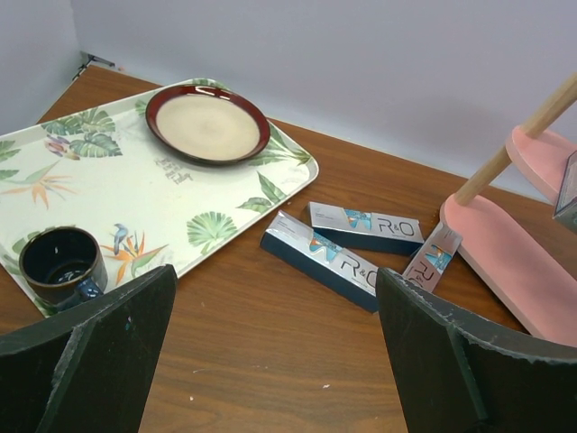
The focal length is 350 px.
From the end effector fingertips to the silver toothpaste box located at (289, 239) it is 12.7 in.
